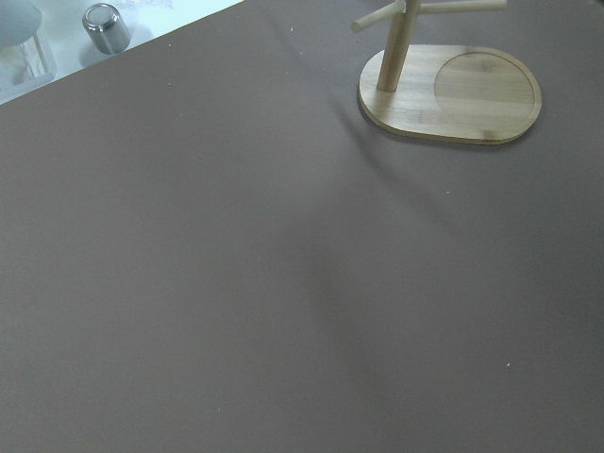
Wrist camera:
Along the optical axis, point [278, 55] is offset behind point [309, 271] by 10 centimetres.
